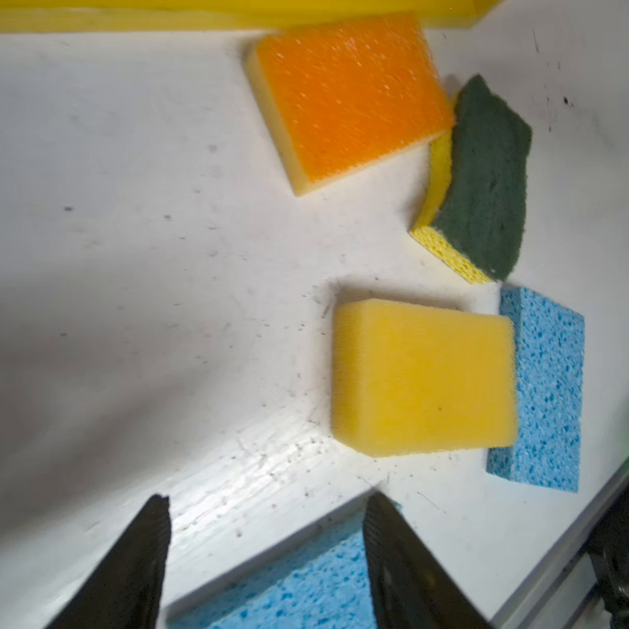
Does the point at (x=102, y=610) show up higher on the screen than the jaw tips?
No.
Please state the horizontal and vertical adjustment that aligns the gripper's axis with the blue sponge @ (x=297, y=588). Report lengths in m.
0.01 m right and 0.09 m down, roughly.
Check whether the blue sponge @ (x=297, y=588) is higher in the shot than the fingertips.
No.
